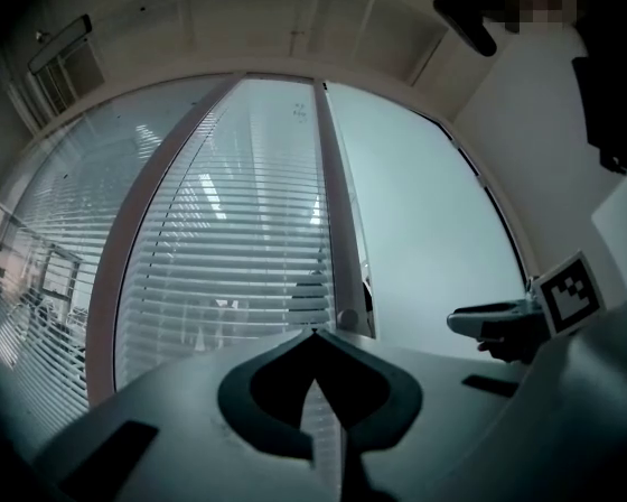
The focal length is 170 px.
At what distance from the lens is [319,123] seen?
47.3 cm

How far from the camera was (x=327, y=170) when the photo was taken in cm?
38.4

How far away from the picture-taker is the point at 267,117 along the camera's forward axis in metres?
0.463

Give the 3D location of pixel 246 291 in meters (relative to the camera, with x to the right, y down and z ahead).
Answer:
(-0.109, 0.067, 0.264)

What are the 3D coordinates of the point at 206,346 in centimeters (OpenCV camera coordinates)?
(-16.7, 15.0, 22.0)

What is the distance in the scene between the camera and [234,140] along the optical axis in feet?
1.292

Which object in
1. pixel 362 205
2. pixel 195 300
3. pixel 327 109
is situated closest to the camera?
pixel 195 300

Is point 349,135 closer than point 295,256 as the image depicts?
No

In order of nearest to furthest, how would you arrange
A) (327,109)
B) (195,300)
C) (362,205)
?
(195,300) → (362,205) → (327,109)

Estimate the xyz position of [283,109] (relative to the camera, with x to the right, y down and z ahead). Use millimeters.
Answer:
(-112, -514, 500)

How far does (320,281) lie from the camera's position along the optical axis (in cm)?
29.2

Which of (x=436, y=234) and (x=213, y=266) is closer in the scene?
(x=213, y=266)

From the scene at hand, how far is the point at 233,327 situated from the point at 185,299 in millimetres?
96

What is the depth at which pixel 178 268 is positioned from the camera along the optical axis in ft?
0.836

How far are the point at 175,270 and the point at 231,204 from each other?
0.162 m

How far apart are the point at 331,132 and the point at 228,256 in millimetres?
462

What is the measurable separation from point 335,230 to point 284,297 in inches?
6.06

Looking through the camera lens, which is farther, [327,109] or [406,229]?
[327,109]

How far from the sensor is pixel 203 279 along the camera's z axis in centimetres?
25.7

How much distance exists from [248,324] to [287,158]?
0.384 meters

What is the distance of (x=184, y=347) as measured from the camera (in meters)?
0.212

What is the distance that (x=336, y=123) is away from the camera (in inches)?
19.59

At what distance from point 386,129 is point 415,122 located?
39.3 centimetres
